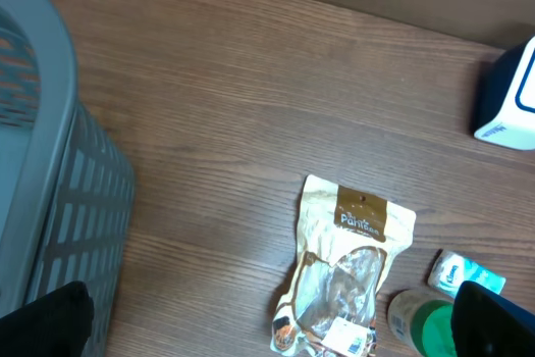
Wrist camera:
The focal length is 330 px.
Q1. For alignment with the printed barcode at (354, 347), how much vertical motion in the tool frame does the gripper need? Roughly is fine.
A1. down 270 millimeters

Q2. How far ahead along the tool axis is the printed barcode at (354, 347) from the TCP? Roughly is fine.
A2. 194 millimeters

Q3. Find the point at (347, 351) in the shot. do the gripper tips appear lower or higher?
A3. higher

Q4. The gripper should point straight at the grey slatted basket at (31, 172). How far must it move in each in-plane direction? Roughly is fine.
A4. left 105 millimeters, up 9 millimeters

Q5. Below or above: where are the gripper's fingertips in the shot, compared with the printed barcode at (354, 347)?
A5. above

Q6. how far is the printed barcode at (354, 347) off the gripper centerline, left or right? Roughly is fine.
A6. right 117 millimeters

